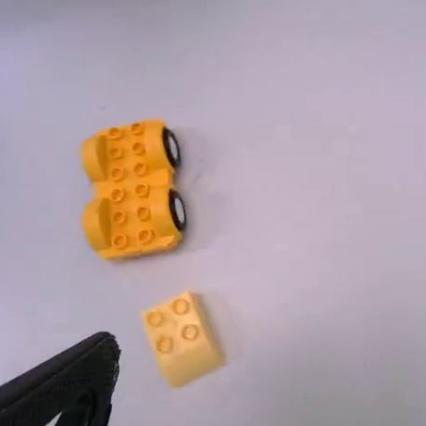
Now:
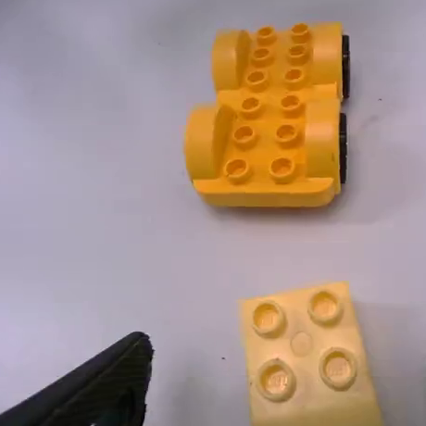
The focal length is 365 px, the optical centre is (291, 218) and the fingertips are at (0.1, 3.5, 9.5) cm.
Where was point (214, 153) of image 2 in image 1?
[103, 233]
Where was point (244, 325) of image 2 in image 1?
[143, 324]
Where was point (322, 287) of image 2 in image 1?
[177, 297]
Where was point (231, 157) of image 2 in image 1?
[115, 234]
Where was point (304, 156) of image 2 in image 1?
[154, 225]
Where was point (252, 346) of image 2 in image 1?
[149, 332]
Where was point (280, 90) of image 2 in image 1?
[132, 179]
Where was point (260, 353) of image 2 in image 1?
[154, 334]
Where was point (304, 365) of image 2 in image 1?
[174, 334]
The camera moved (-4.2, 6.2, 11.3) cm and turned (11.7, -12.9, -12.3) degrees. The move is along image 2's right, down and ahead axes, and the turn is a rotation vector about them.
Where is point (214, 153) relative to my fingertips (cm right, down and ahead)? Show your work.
In image 1: (103, 233)
Lens distortion: small
Corrected for the turn = (103, 233) rotated by (-11.7, 12.9, 12.3) degrees = (188, 275)
Shift in y = 275 - 153 = 122 px
Pixels from centre = 275 - 218 = 57 px
Depth = (focal length * move down - pixels from centre * move ahead) / shift = (365 * 6.2 - 57 * 11.3) / 122 = (2263 - 644.1) / 122 = 1618.9 / 122 = 13.3 cm
Right of the camera = (x - centre x) * depth / focal length = (214 - 291) * 13.3 / 365 = -2.8 cm
Down from the camera = (y - centre y) * depth / focal length = (153 - 218) * 13.3 / 365 = -2.4 cm
Offset = (right, down, depth) - fingertips = (-2.8, -2.4, 13.3) - (0.1, 3.5, 9.5) = (-2.9, -5.9, 3.8) cm
If I closed now, would that point be between the fingertips? no
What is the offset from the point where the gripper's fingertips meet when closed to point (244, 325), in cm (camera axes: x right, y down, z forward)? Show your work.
In image 1: (143, 324)
Lens distortion: small
Corrected for the turn = (143, 324) rotated by (-11.7, 12.9, 12.3) degrees = (198, 373)
Shift in y = 373 - 325 = 48 px
Pixels from centre = 373 - 218 = 155 px
Depth = (focal length * move down - pixels from centre * move ahead) / shift = (365 * 6.2 - 155 * 11.3) / 48 = (2263 - 1751.5) / 48 = 511.5 / 48 = 10.7 cm
Right of the camera = (x - centre x) * depth / focal length = (244 - 291) * 10.7 / 365 = -1.4 cm
Down from the camera = (y - centre y) * depth / focal length = (325 - 218) * 10.7 / 365 = 3.1 cm
Offset = (right, down, depth) - fingertips = (-1.4, 3.1, 10.7) - (0.1, 3.5, 9.5) = (-1.5, -0.4, 1.2) cm
If I closed now, would that point be between the fingertips? maybe
